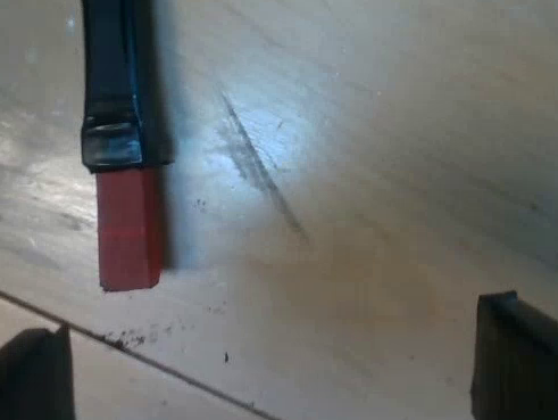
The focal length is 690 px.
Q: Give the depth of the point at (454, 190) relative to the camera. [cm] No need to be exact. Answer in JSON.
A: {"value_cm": 28}
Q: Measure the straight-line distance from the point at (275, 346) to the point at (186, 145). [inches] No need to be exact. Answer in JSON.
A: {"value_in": 4}
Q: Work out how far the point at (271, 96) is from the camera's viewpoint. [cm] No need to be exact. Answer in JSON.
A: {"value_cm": 28}
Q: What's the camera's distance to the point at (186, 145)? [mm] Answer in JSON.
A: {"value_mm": 284}
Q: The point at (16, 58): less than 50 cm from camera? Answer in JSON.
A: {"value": true}
